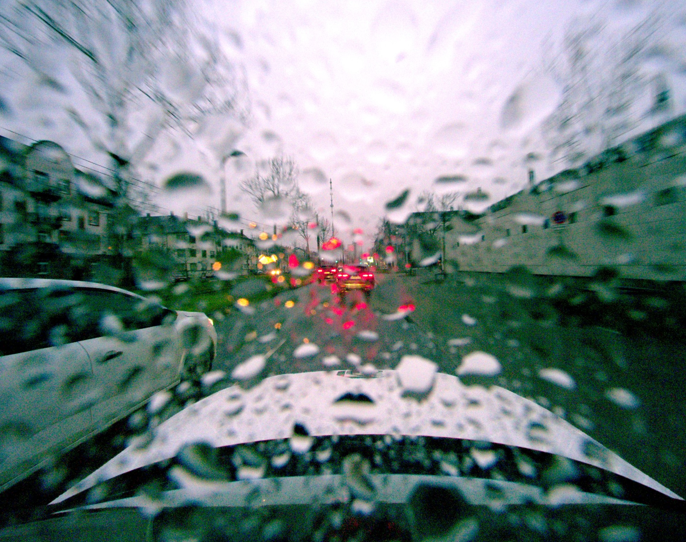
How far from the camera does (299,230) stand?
32882 millimetres

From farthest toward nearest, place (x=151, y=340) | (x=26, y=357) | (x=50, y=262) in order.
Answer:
1. (x=50, y=262)
2. (x=151, y=340)
3. (x=26, y=357)

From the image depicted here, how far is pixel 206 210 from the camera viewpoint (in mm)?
33136

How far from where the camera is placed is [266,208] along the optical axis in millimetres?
19388

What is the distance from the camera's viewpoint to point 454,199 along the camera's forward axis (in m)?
18.5

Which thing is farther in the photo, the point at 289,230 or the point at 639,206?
the point at 289,230

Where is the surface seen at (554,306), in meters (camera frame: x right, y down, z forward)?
(5.68, 0.93, 7.30)

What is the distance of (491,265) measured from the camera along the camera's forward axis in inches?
1019

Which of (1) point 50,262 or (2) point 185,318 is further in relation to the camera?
(1) point 50,262

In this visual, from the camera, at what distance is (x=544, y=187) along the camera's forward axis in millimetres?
12000

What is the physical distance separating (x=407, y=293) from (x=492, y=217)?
54.1ft

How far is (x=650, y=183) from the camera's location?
11.1 metres

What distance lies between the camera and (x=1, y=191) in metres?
31.5

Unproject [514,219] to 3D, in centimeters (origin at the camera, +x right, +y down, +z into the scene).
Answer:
(1360, -405, 2144)

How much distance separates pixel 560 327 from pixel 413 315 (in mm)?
3460

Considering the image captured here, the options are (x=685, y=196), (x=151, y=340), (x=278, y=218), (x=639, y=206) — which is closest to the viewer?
(x=151, y=340)

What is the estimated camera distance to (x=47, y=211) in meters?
35.7

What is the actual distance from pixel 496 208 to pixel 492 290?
1619 cm

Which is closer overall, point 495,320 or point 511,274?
point 495,320

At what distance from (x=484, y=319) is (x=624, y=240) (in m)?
11.5

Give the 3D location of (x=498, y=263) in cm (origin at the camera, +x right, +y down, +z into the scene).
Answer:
(1398, -68, 2452)

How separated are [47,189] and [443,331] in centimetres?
4962

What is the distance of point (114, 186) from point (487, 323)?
936cm
